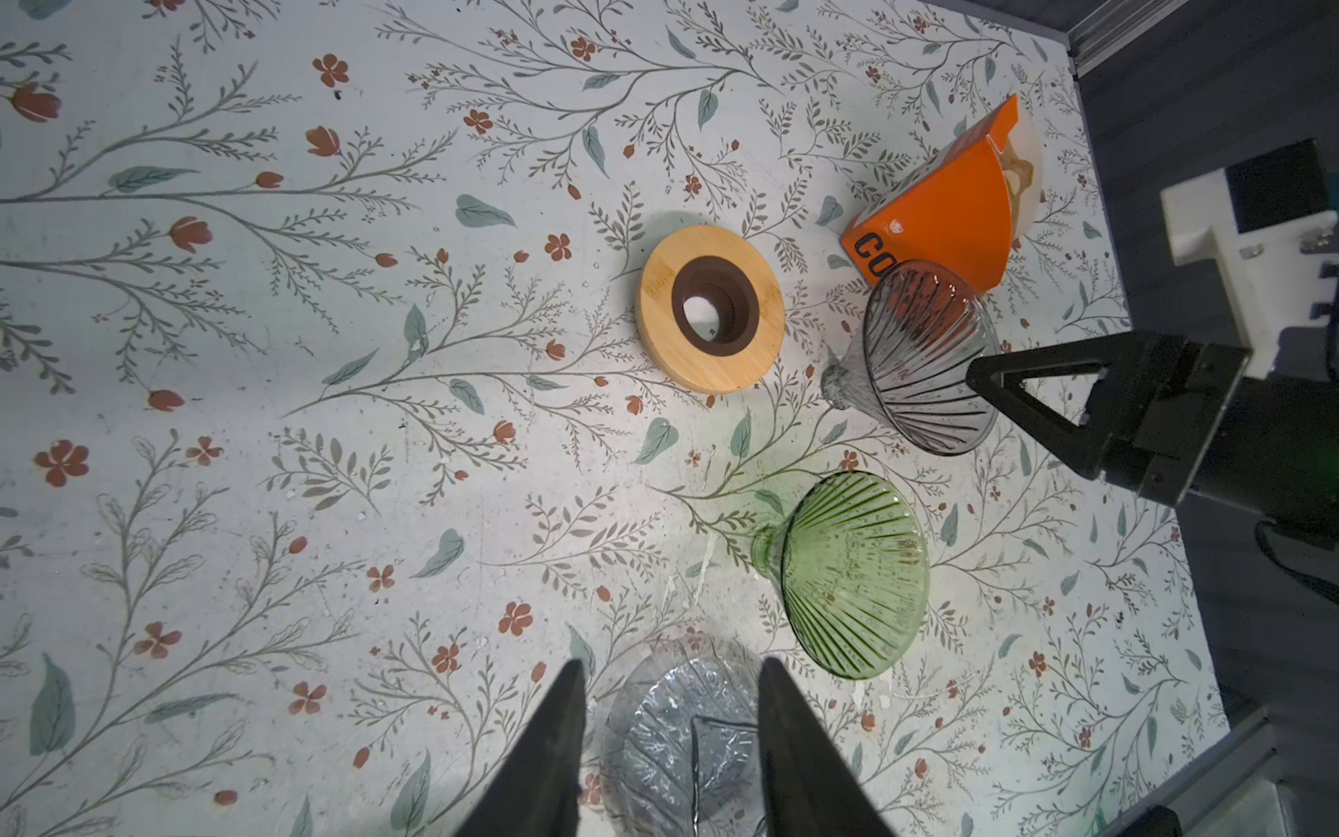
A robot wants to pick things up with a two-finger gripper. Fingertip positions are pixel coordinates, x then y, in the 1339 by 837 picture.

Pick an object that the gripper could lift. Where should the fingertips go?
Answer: [[624, 238], [714, 324]]

